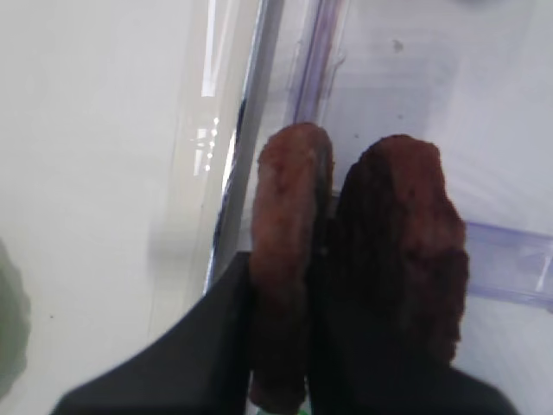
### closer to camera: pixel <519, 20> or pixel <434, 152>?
Pixel <434, 152>.

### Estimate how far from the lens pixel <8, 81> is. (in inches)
6.6 inches.

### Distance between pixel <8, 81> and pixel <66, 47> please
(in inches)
1.1 inches.

